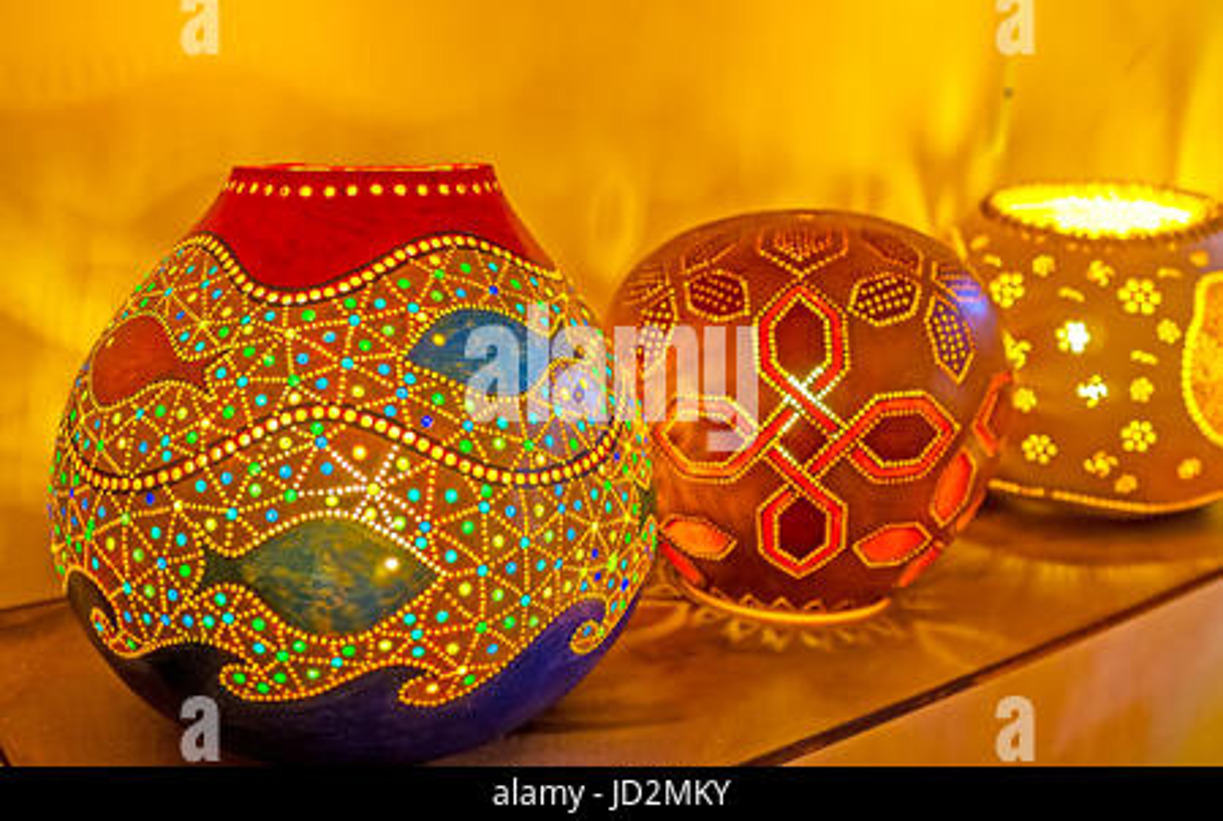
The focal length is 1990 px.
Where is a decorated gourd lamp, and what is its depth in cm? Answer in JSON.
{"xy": [349, 471], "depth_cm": 65.2}
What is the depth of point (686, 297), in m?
0.826
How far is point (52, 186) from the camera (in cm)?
81.7
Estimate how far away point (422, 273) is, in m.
0.684
